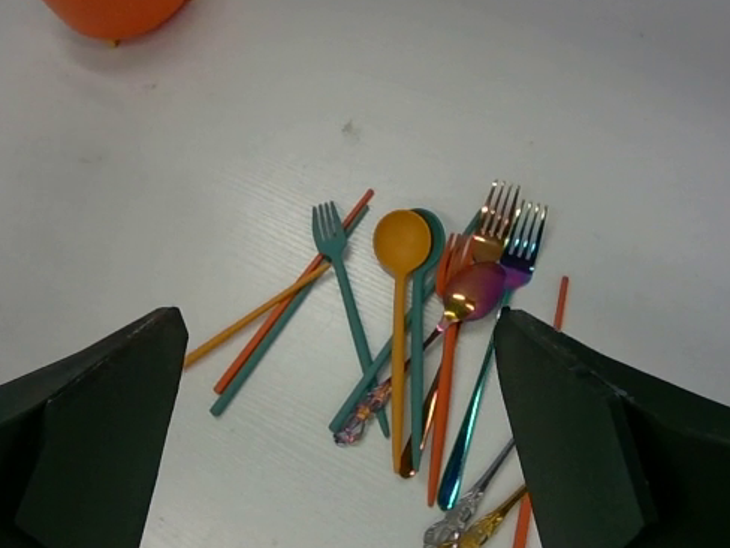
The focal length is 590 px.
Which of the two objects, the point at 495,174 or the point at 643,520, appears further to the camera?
the point at 495,174

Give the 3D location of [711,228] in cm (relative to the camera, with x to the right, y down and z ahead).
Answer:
(23.5, -3.1, 40.8)

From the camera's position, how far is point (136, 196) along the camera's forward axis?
480 millimetres

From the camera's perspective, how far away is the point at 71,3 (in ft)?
1.498

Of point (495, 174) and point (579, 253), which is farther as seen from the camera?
point (495, 174)

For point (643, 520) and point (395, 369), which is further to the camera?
point (395, 369)

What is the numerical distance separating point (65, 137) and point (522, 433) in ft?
1.683

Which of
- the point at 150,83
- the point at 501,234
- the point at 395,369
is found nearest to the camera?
the point at 395,369

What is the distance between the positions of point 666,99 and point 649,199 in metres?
0.085

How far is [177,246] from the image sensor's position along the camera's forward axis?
460mm

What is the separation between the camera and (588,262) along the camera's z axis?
16.24 inches

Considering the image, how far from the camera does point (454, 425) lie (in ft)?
1.285

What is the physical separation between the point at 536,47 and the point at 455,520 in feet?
1.175

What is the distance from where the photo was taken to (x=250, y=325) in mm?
431

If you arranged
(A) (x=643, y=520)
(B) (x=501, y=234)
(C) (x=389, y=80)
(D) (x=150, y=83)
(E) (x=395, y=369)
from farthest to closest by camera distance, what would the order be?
(D) (x=150, y=83)
(C) (x=389, y=80)
(B) (x=501, y=234)
(E) (x=395, y=369)
(A) (x=643, y=520)

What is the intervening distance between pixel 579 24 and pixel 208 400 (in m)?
0.412

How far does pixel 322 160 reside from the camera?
1.530ft

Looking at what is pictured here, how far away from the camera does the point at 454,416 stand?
393mm

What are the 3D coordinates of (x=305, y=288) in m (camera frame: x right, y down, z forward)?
(-0.043, 0.010, 0.431)

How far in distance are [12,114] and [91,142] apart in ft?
0.324

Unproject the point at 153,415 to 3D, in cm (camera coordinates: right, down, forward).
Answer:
(-4.6, 3.0, 12.6)

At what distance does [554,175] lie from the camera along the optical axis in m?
0.435

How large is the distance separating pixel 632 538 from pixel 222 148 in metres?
0.453
